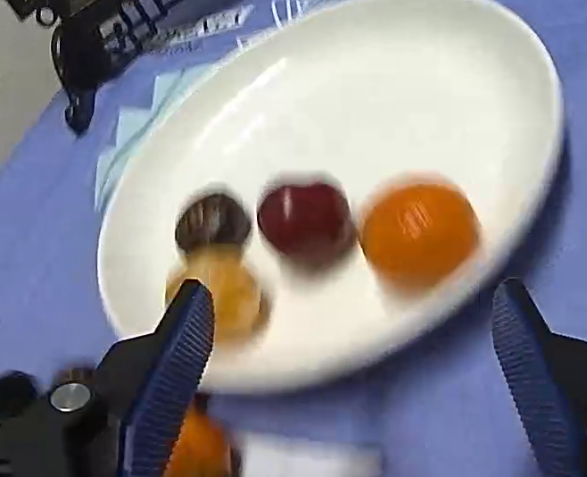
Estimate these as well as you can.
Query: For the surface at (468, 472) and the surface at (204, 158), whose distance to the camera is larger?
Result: The surface at (204, 158), by depth.
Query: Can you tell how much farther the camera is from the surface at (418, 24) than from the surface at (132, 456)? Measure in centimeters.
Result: About 22.6 centimeters further away.
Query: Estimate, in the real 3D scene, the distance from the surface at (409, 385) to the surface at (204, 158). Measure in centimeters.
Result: Approximately 20.6 centimeters.
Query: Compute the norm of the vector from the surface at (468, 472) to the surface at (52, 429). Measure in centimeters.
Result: 14.8 centimeters or so.
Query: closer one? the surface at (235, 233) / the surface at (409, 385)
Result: The surface at (409, 385) is closest.
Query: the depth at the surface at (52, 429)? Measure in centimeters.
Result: Its depth is about 7.6 centimeters.
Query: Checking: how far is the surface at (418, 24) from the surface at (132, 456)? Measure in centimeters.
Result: Best guess: 29.5 centimeters.
